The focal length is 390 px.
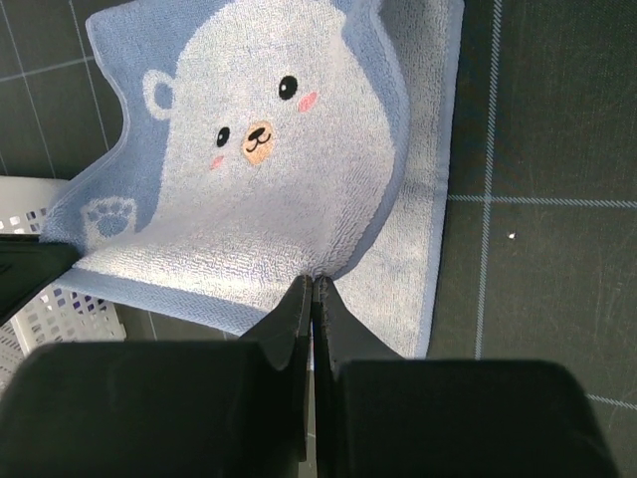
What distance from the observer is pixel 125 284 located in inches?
8.32

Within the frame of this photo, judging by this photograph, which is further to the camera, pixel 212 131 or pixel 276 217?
pixel 212 131

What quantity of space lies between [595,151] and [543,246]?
0.050 m

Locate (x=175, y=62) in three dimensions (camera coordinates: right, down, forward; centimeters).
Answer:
(-10.0, -12.2, 26.9)

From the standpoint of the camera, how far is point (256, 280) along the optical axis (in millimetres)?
164

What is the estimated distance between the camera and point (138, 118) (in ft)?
0.935

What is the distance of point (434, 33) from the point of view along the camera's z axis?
0.619 ft

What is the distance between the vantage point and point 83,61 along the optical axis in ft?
1.068

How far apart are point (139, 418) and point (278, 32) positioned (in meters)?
0.236

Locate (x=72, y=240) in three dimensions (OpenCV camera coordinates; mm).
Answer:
(-161, 1, 251)

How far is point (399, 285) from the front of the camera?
0.793ft

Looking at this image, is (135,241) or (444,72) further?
(135,241)

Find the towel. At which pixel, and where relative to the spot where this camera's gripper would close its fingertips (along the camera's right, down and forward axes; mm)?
(249,179), offset (-39, -53, 81)

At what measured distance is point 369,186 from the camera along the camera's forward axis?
165 mm

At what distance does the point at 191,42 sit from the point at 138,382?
27.7cm

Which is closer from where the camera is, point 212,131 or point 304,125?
point 304,125

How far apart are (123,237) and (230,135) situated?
0.307 ft

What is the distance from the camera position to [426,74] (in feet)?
0.644
